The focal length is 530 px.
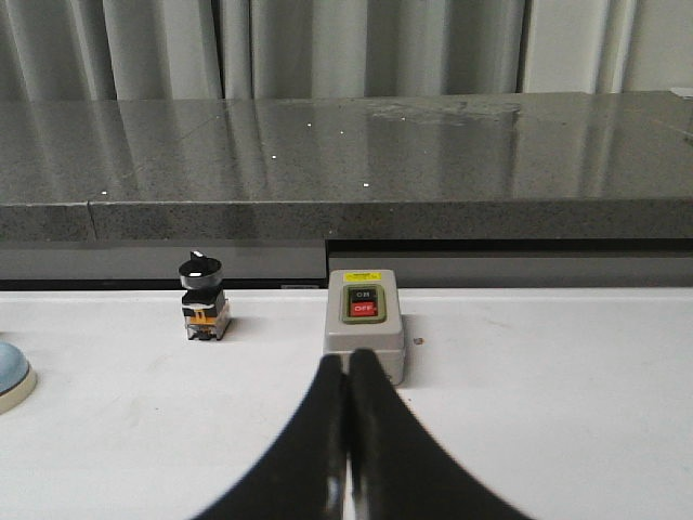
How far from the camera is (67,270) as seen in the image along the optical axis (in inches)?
21.74

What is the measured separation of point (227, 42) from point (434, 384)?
0.857 m

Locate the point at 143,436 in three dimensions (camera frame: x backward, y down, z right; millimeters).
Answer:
(-363, 127, -135)

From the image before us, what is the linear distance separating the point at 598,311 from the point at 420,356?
0.182 meters

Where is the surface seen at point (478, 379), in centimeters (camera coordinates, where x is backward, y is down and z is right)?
(-40.7, 10.0, 10.3)

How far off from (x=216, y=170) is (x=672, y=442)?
0.486m

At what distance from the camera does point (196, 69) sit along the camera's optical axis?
3.467ft

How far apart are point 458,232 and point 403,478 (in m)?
0.449

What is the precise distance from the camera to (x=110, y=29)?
1.038 m

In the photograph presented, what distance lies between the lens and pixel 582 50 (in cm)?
101.5

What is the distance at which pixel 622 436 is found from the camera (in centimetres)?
35.2

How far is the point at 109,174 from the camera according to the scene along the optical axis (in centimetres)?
59.4

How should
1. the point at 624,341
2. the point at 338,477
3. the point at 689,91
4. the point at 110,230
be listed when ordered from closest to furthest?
the point at 338,477, the point at 624,341, the point at 110,230, the point at 689,91

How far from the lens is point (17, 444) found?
35.7cm

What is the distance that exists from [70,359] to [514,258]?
1.345 feet

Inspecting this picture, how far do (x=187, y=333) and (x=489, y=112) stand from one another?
63.2 centimetres

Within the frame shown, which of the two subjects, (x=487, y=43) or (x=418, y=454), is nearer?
(x=418, y=454)

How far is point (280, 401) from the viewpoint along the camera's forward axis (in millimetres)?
391

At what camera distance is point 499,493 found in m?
0.314

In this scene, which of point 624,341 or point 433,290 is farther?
point 433,290

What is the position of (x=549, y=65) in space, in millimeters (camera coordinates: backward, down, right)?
(-1033, -349, 397)

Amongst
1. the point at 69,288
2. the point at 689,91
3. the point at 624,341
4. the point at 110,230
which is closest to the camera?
the point at 624,341

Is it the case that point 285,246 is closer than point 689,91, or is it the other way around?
point 285,246
